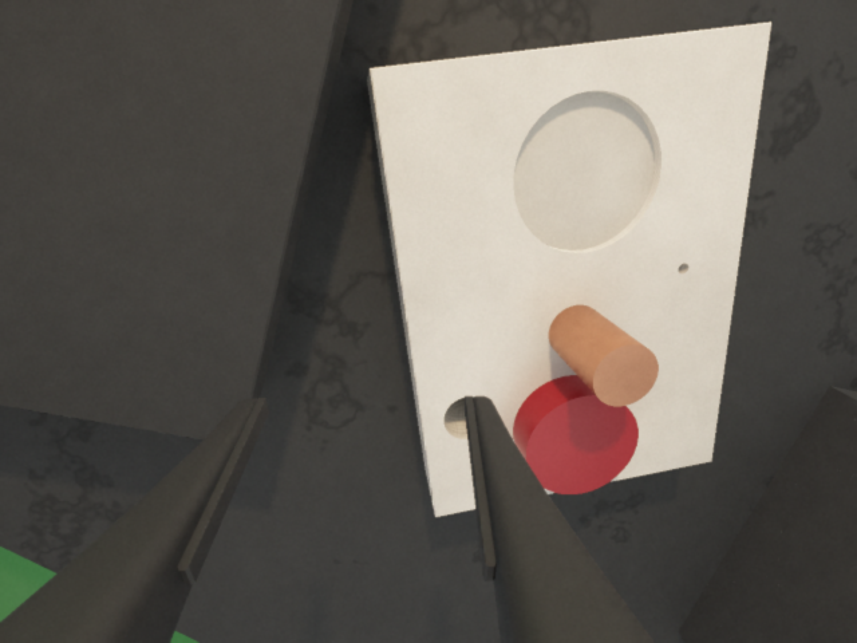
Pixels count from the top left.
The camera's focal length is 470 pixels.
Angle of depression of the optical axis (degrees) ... 67 deg
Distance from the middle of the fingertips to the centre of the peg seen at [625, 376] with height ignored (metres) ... 0.08 metres
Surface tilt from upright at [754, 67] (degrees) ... 90 deg
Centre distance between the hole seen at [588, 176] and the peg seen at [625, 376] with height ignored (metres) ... 0.06 metres
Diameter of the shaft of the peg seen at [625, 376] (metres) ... 0.02 metres
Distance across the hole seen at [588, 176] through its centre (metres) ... 0.05 metres
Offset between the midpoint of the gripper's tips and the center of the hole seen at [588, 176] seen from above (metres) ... 0.09 metres
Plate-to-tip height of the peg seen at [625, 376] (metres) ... 0.04 metres
